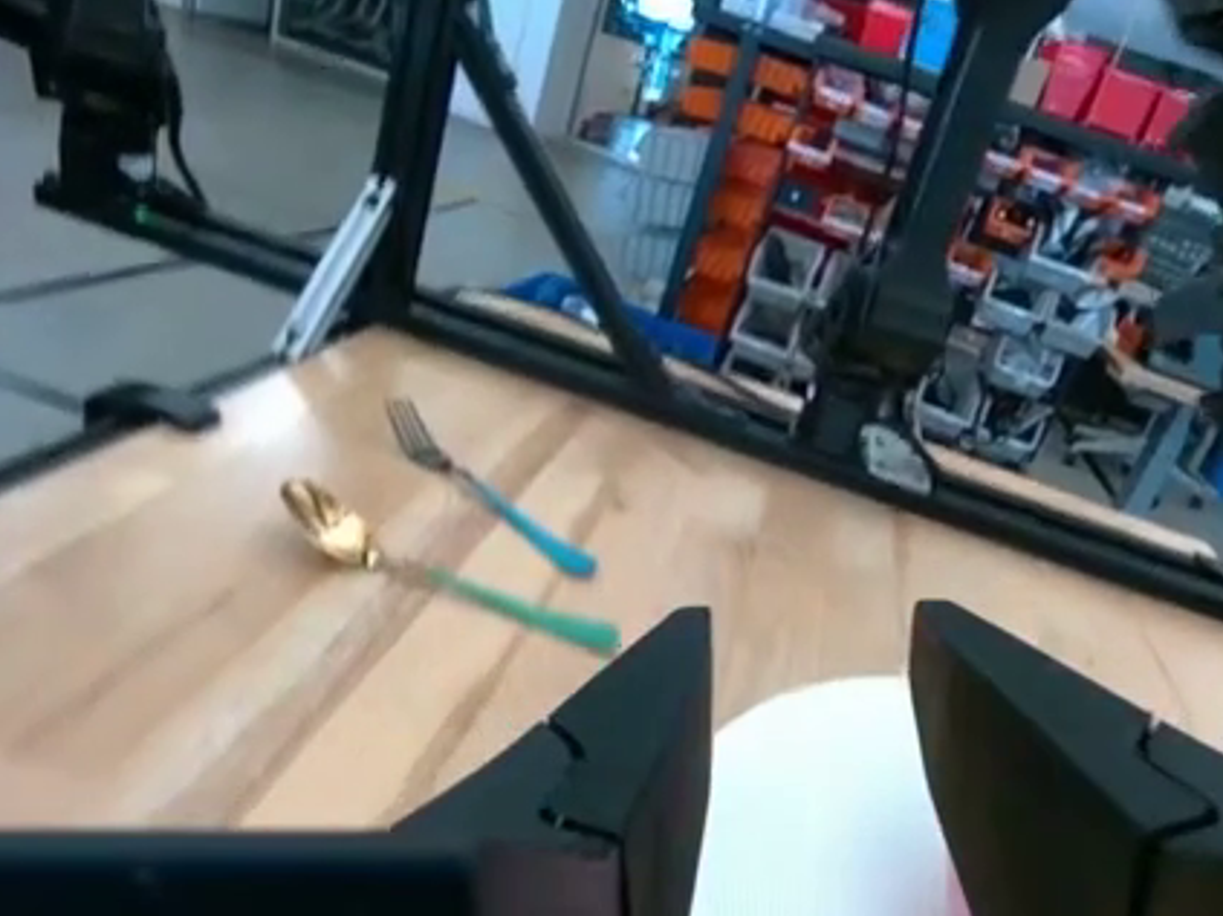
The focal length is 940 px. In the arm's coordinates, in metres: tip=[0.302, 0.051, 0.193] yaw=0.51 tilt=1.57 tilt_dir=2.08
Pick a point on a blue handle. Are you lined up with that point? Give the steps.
Blue handle: at (576, 562)
Going straight down, the gripper lands: below the picture
Offset right in the picture ≈ -0.038 m
Offset up in the picture ≈ 0.355 m
Picture right, in the arm's axes = (cos(yaw), sin(yaw)) = (cos(0.51), sin(0.51)) = (0.873, 0.488)
Picture up, in the arm's axes = (-sin(yaw), cos(yaw)) = (-0.488, 0.873)
Move = offset right × picture right + offset up × picture up = -0.038 × (0.873, 0.488) + 0.355 × (-0.488, 0.873) = (-0.206, 0.291) m
Target = tip + move = (0.302, 0.051) + (-0.206, 0.291) = (0.096, 0.342) m
Distance to move = √((-0.206)² + 0.291²) = 0.357 m
Lined up (within 0.02 m)? 0.357 ≥ 0.02, so no
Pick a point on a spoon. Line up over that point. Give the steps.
Spoon: at (339, 533)
Going straight down, the gripper lands: below the picture
Offset right in the picture ≈ -0.145 m
Offset up in the picture ≈ 0.296 m
Picture right, in the arm's axes = (cos(yaw), sin(yaw)) = (cos(0.51), sin(0.51)) = (0.873, 0.488)
Picture up, in the arm's axes = (-sin(yaw), cos(yaw)) = (-0.488, 0.873)
Move = offset right × picture right + offset up × picture up = -0.145 × (0.873, 0.488) + 0.296 × (-0.488, 0.873) = (-0.271, 0.188) m
Target = tip + move = (0.302, 0.051) + (-0.271, 0.188) = (0.031, 0.239) m
Distance to move = √((-0.271)² + 0.188²) = 0.330 m
Lined up before the move (within 0.02 m)? 0.330 ≥ 0.02, so no
